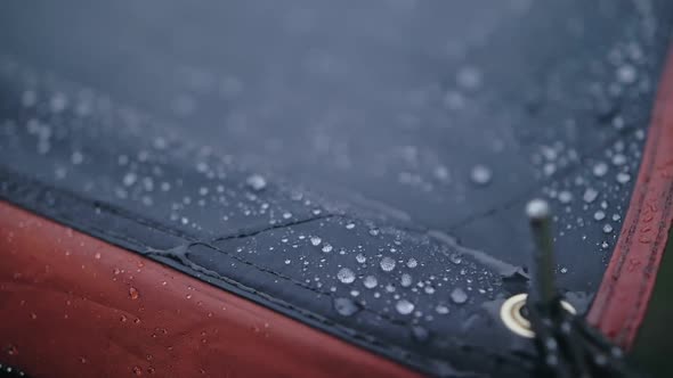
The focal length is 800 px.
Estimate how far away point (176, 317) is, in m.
0.221
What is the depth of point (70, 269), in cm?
23.4
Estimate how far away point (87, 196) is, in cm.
26.0
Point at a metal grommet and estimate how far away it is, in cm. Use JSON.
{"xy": [518, 317], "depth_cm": 20.9}
